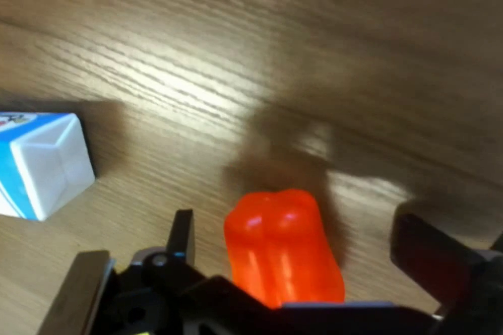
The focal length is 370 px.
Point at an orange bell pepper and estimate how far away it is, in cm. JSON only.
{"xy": [282, 261], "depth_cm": 14.3}
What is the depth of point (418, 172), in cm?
14.3
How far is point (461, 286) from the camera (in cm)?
9.4
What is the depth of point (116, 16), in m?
0.156
